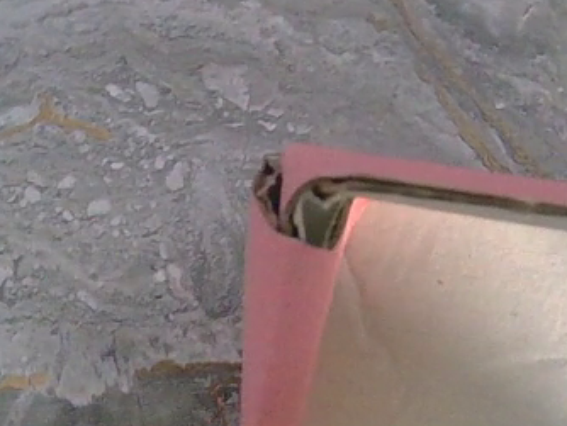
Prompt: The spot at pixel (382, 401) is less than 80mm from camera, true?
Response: No.

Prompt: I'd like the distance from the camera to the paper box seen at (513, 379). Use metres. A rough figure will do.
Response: Roughly 0.12m.

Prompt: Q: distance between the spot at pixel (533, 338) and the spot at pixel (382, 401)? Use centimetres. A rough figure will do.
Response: Roughly 3cm.

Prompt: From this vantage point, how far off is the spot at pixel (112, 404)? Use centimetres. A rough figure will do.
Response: Roughly 12cm.

